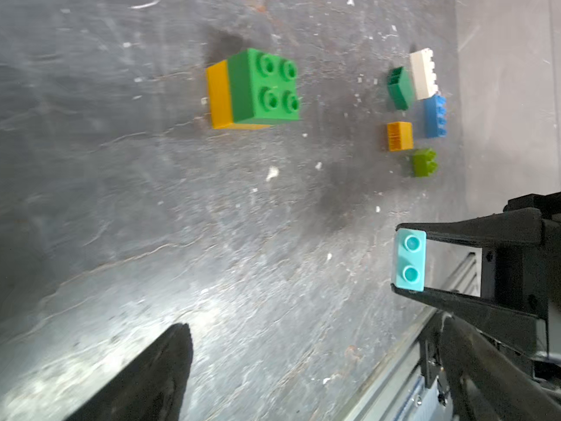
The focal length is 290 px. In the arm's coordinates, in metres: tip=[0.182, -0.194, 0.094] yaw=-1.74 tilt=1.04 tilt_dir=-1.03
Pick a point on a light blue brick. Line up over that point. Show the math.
Light blue brick: at (409, 260)
Spot straight below the gripper: (186, 298)
Error right in the picture: about 0.091 m
Error up in the picture: about 0.015 m
Picture right, in the arm's axes = (cos(yaw), sin(yaw)) = (cos(-1.74), sin(-1.74)) = (-0.168, -0.986)
Picture up, in the arm's axes = (-sin(yaw), cos(yaw)) = (0.986, -0.168)
Move = error right * picture right + error up * picture up = 0.091 * (-0.168, -0.986) + 0.015 * (0.986, -0.168) = (0.000, -0.092) m
Target = tip + move = (0.182, -0.194) + (0.000, -0.092) = (0.182, -0.286) m
Distance to move = sqrt(0.000^2 + (-0.092)^2) = 0.092 m
Lined up before moving (within 0.02 m)? 0.092 >= 0.02, so no
